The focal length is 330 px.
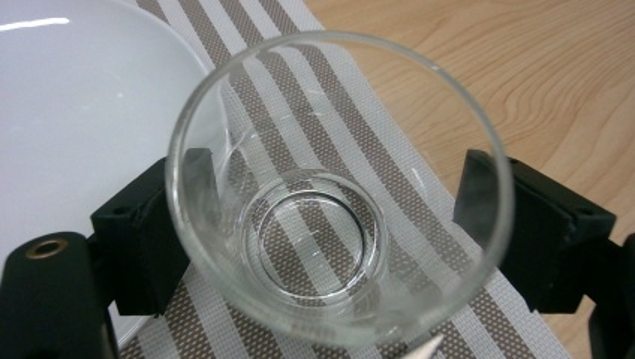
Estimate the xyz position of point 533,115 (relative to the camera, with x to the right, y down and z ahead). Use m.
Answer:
(0.130, -0.038, 0.193)

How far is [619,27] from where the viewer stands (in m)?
0.237

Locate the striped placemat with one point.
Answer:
[420, 217]

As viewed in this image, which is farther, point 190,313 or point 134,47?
point 134,47

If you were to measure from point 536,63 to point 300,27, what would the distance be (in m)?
0.157

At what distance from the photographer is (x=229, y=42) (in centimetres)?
19.2

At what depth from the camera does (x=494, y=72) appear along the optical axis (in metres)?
0.205

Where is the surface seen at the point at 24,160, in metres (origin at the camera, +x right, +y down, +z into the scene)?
(-0.133, -0.009, 0.147)

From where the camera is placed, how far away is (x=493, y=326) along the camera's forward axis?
141mm

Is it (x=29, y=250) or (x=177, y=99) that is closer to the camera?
(x=29, y=250)

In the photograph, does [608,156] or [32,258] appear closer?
[32,258]

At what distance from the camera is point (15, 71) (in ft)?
0.532

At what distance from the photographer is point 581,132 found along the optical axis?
0.192 meters

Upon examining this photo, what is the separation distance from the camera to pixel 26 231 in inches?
5.30

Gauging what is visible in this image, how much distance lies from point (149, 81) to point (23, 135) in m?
0.061

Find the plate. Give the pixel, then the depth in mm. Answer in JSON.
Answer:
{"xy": [75, 112], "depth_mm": 159}

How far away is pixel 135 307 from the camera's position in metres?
0.072

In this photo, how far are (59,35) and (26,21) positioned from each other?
0.016 metres

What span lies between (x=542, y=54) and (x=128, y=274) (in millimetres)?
264
